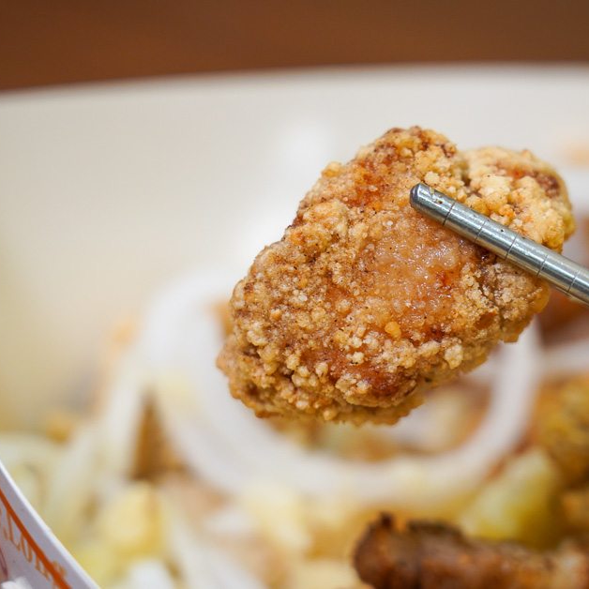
Query: How far do you reckon the point at (466, 298) is from the fried food piece at (386, 281)? Use centimeters. No need to be exact. Answer in a sentence.
Result: That's roughly 1 centimetre.
Query: How far away does the fried food piece at (386, 281) sit from the point where this was shot? Use centimeters. No need to be exact. Tell me briefly.
Result: 14 centimetres.
Query: Tell me how far into the scene the point at (466, 298) sits, measured from the camera. Use centimeters. No need to be exact. Answer in a sentence.
Result: The camera is 14 centimetres from the point at (466, 298).
Query: How far is the point at (385, 202) from where the picture was taken? Use centimeters. No need to be exact. Answer in a sentence.
Result: The depth is 14 centimetres.
Query: Please report the distance between the lens and the point at (323, 287). Use centimeters. No need to be exact. Tell me briefly.
Result: Roughly 14 centimetres from the viewpoint.
